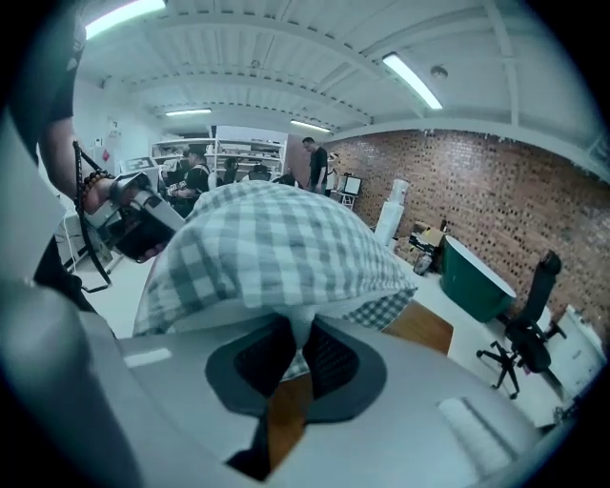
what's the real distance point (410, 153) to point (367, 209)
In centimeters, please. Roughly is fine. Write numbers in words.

One hundred fifty-three centimetres

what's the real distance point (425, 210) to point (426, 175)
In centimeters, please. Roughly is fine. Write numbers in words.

Sixty-two centimetres

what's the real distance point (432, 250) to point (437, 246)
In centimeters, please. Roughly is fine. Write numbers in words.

Nine centimetres

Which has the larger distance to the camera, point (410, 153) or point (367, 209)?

Point (367, 209)

